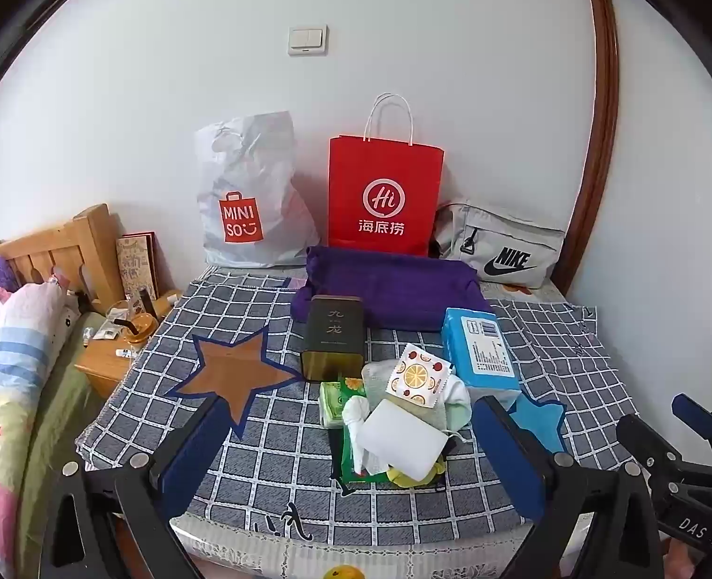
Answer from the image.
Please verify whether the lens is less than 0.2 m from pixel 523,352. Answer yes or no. No.
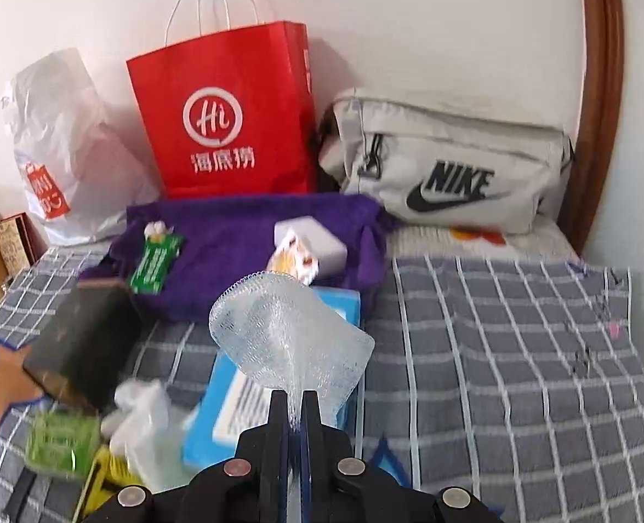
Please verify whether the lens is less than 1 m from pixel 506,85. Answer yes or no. Yes.
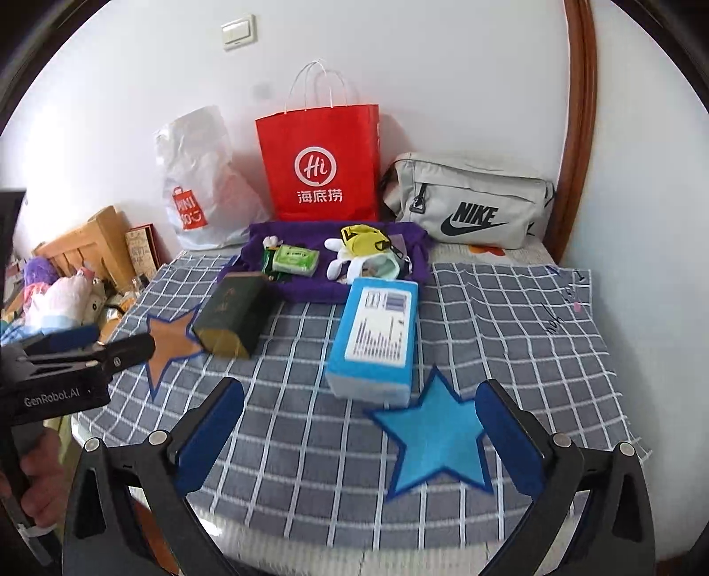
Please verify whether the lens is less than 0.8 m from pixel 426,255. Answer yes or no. Yes.
